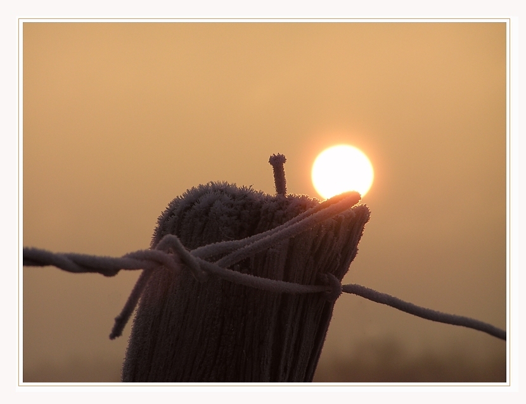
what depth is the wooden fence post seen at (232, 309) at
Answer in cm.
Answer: Depth: 36.1 cm.
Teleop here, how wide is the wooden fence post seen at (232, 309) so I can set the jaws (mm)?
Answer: Best guess: 109 mm.
